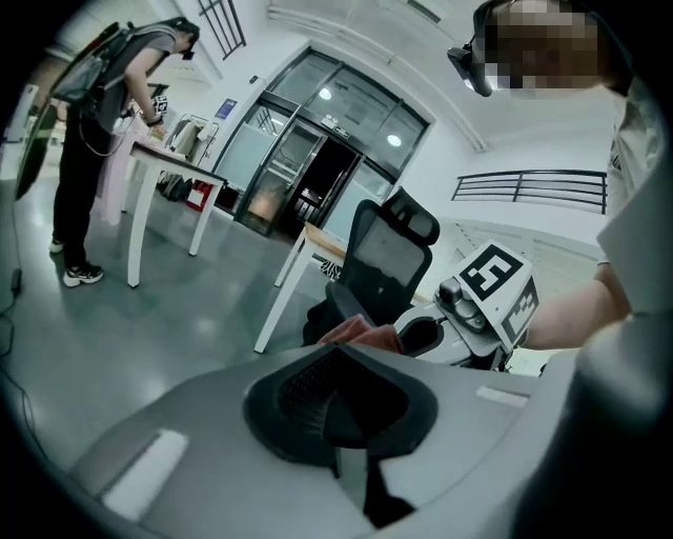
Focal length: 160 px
- farther from camera: pixel (252, 250) or pixel (268, 128)?
- pixel (268, 128)
- What is the depth value of the cloth at (362, 333) (mm)?
- around 148 millimeters
- At which pixel can you see a white desk, and how far away, in mm?
- (312, 241), 655 millimeters
- What distance separates the black office chair at (386, 250) from the camera (mm)?
- around 682 millimeters
- Which sits further from the lens, pixel (325, 250) or pixel (240, 296)?
- pixel (240, 296)
